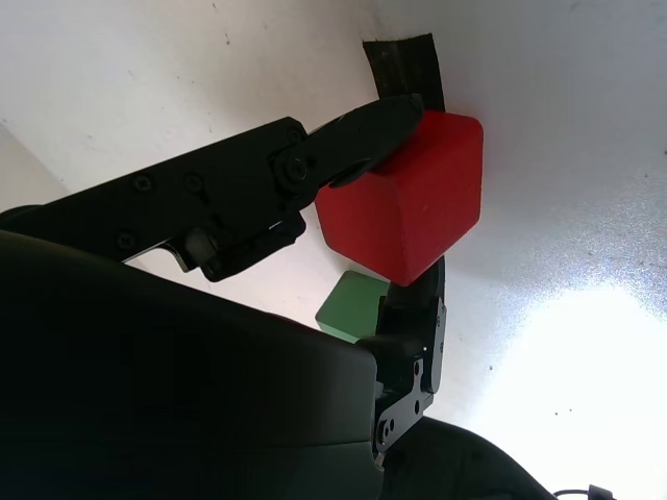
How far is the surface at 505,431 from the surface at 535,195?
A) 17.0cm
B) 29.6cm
B
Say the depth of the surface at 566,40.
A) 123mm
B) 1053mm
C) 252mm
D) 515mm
A
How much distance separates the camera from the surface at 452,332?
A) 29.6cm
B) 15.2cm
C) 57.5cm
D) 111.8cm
A
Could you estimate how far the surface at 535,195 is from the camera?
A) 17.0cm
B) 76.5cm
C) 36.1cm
A
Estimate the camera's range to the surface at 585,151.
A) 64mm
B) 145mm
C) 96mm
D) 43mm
B
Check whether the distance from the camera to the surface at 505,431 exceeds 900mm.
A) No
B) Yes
A
